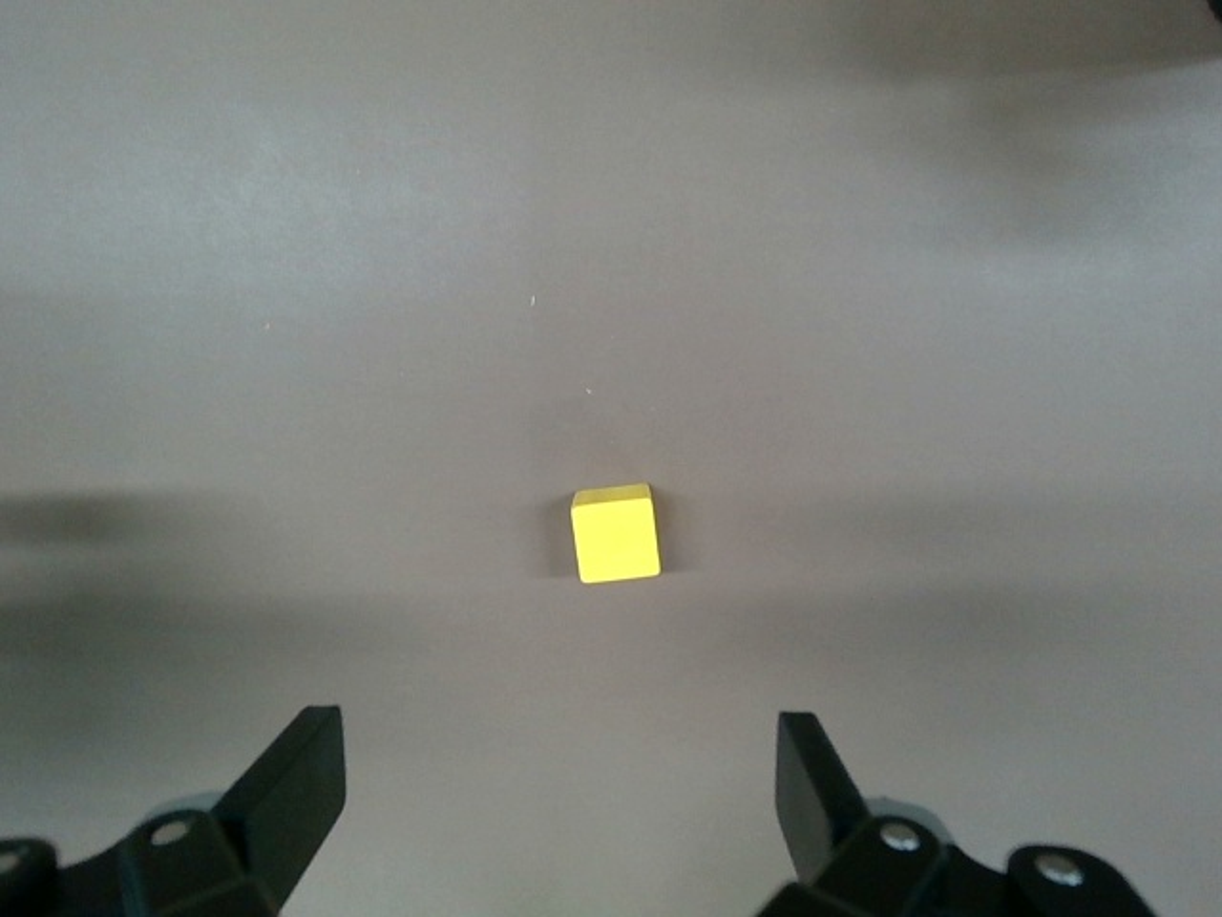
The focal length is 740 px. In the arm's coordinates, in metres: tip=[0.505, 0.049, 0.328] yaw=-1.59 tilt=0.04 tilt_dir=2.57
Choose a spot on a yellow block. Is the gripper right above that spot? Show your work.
Yellow block: at (613, 516)
Spot straight below the gripper: (604, 479)
Error right in the image ≈ 0.007 m
Error up in the image ≈ -0.014 m
Image right, in the arm's axes = (cos(yaw), sin(yaw)) = (cos(-1.59), sin(-1.59)) = (-0.019, -1.000)
Image up, in the arm's axes = (-sin(yaw), cos(yaw)) = (1.000, -0.019)
Move = error right * image right + error up * image up = 0.007 * (-0.019, -1.000) + (-0.014) * (1.000, -0.019) = (-0.014, -0.007) m
New position = tip + move = (0.505, 0.049) + (-0.014, -0.007) = (0.491, 0.042) m
Distance to move = sqrt((-0.014)^2 + (-0.007)^2) = 0.016 m
Lined up (within 0.02 m)? 0.016 < 0.02, so yes
